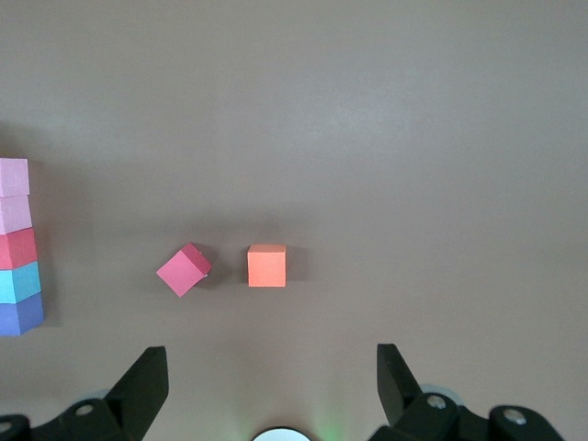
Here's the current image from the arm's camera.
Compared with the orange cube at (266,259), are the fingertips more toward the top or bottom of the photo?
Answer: bottom
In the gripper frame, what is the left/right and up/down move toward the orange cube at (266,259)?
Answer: left 0.034 meters, then down 0.052 meters
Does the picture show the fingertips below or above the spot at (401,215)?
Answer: below
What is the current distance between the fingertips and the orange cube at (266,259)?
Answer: 0.427 meters
